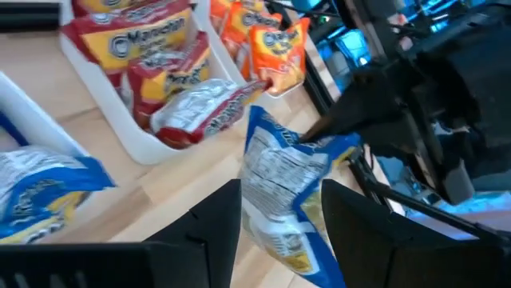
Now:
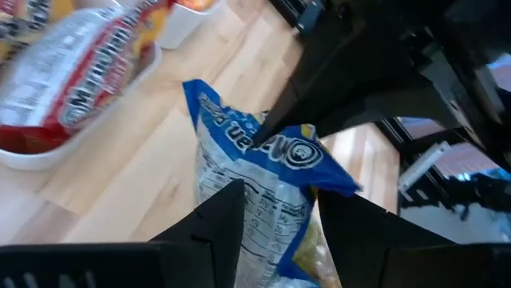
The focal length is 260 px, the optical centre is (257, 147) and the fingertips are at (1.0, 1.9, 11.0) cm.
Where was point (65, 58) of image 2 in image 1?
[212, 101]
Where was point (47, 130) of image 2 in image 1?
[191, 136]
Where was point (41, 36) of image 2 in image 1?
[194, 87]
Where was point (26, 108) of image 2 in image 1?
[188, 121]
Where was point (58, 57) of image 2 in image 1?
[208, 100]
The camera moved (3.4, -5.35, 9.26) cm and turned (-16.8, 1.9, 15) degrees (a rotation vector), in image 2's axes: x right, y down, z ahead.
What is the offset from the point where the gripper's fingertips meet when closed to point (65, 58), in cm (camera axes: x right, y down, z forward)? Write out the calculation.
Match in image 1: (212, 101)
Lens distortion: small
Without the rotation = (212, 101) rotated by (16.8, -1.9, -15) degrees = (176, 32)
Shift in x = 176 − 65 = 111 px
Pixels from centre = 176 − 257 = -81 px
Depth = (focal length × move right − pixels from centre × move ahead) ÷ shift = (260 × 3.4 − (-81) × 9.26) ÷ 111 = (884 − (-750.06)) ÷ 111 = 1634.06 ÷ 111 = 14.7 cm
Right of the camera ≈ -11.1 cm
Down from the camera ≈ -5.1 cm
From the fingertips = (right, down, depth) − fingertips = (-11.1, -5.1, 14.7) − (1.0, 1.9, 11.0) = (-12.1, -7.0, 3.7) cm
Between the fingers? no
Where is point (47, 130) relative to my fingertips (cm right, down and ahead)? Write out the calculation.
Match in image 1: (191, 136)
Lens distortion: small
Without the rotation = (191, 136) rotated by (16.8, -1.9, -15) degrees = (167, 77)
Shift in x = 167 − 47 = 120 px
Pixels from centre = 167 − 257 = -90 px
Depth = (focal length × move right − pixels from centre × move ahead) ÷ shift = (260 × 3.4 − (-90) × 9.26) ÷ 120 = (884 − (-833.4)) ÷ 120 = 1717.4 ÷ 120 = 14.3 cm
Right of the camera ≈ -11.8 cm
Down from the camera ≈ -1.0 cm
From the fingertips = (right, down, depth) − fingertips = (-11.8, -1.0, 14.3) − (1.0, 1.9, 11.0) = (-12.8, -2.9, 3.3) cm
Between the fingers? no
